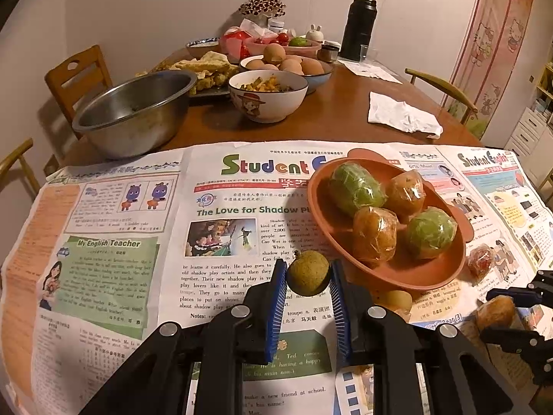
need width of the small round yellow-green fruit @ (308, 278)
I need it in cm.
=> 2
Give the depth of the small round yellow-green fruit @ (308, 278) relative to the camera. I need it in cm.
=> 11
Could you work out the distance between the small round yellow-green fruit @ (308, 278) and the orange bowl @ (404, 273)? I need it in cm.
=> 11
